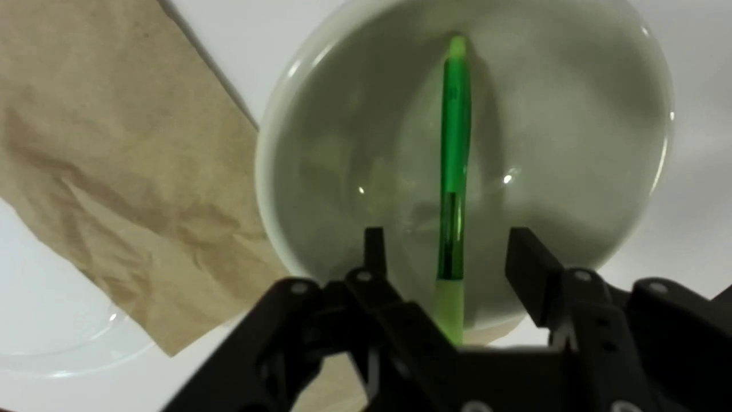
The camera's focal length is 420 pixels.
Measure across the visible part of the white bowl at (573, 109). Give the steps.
Actual span ≈ 12.7 cm
Edge pixels: (255, 163), (662, 163)
Apparent span = 662 − 255 = 407 px
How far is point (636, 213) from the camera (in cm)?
14.4
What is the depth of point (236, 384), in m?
0.083
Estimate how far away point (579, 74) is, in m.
0.137
